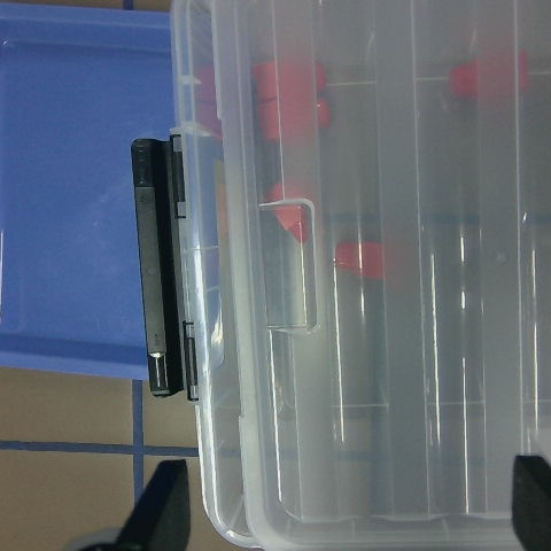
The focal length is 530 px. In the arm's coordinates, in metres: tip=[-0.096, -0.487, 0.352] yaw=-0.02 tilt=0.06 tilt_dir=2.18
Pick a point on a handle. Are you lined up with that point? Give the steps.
Handle: pixel (160, 264)
Spot straight below the gripper: (336, 315)
Error right in the picture ≈ -0.117 m
Error up in the picture ≈ 0.057 m
Picture right, in the arm's axes = (cos(yaw), sin(yaw)) = (cos(-0.02), sin(-0.02)) = (1.000, -0.020)
Picture up, in the arm's axes = (-sin(yaw), cos(yaw)) = (0.020, 1.000)
Move = error right × picture right + error up × picture up = -0.117 × (1.000, -0.020) + 0.057 × (0.020, 1.000) = (-0.116, 0.059) m
Target = tip + move = (-0.096, -0.487) + (-0.116, 0.059) = (-0.212, -0.428) m
Length of the move = √((-0.116)² + 0.059²) = 0.130 m
Lined up (within 0.02 m)? 0.130 ≥ 0.02, so no
